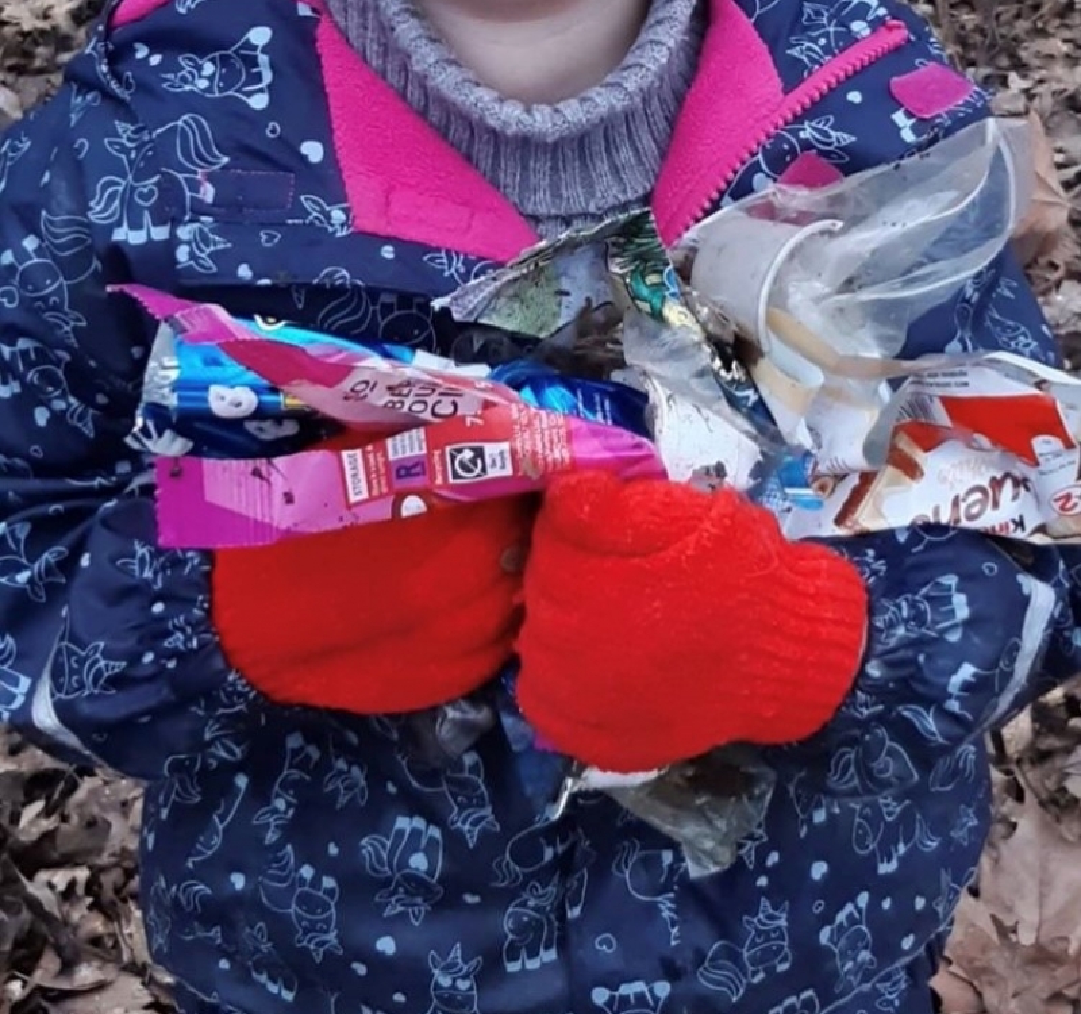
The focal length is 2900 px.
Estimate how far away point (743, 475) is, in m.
1.075
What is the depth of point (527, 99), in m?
1.142
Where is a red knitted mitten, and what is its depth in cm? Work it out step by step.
Pixel: (680, 625)
Edges: (526, 609), (864, 644)
Apparent size = √((864 − 526)² + (644 − 609)²) = 340 px
Real size ≈ 12.4 cm
Depth = focal length × real size ÷ apparent size = 2900 × 12.4 ÷ 340 = 105.8 cm
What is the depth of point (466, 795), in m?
1.182
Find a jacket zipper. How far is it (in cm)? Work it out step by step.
Pixel: (810, 96)
Edges: (677, 234), (899, 20)
Apparent size = √((899 − 677)² + (234 − 20)²) = 308 px
Real size ≈ 12.3 cm
Depth = focal length × real size ÷ apparent size = 2900 × 12.3 ÷ 308 = 115.8 cm
